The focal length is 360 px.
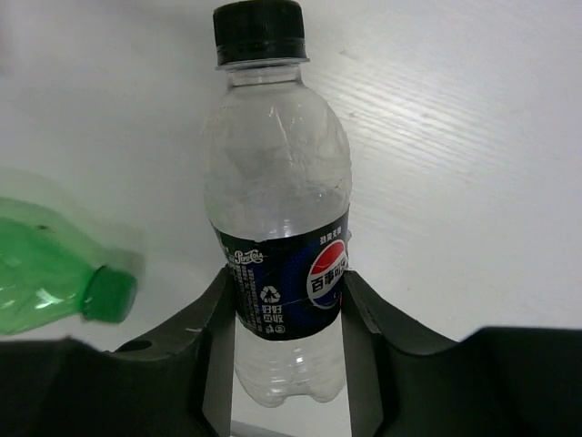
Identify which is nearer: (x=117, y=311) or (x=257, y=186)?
(x=257, y=186)

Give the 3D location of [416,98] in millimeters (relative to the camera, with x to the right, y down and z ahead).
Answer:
(63, -63, 184)

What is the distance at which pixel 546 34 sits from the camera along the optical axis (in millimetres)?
172

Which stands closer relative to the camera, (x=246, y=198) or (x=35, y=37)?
(x=246, y=198)

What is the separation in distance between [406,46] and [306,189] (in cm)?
10.8

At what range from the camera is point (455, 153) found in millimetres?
195

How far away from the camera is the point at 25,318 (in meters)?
0.181

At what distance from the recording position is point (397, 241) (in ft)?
0.707

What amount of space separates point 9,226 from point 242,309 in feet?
0.460

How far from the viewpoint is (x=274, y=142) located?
111mm

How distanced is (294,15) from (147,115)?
4.31 inches

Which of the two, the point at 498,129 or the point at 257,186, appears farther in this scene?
the point at 498,129

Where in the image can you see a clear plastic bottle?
[276, 173]

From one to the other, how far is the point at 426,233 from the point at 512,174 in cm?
5.7

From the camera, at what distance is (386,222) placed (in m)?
0.211

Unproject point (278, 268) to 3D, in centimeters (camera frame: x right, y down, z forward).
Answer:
(-0.6, 1.6, 11.9)

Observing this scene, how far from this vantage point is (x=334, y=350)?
153 millimetres

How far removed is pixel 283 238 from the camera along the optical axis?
115mm
